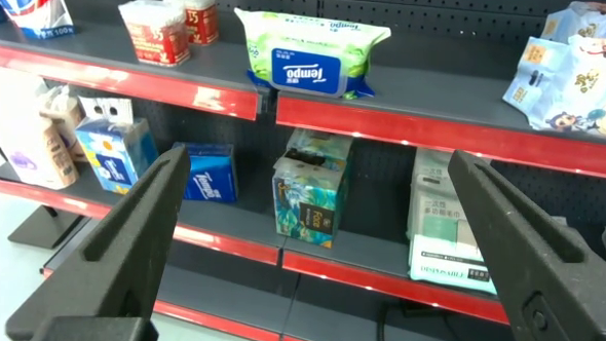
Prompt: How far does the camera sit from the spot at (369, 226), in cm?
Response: 81.2cm

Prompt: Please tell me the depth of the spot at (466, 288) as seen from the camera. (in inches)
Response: 26.9in

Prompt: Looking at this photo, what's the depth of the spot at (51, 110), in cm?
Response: 81.1cm

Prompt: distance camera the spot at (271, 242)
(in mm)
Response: 769mm

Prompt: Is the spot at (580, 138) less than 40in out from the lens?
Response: yes

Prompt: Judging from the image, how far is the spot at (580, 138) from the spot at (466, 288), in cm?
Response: 37.7cm

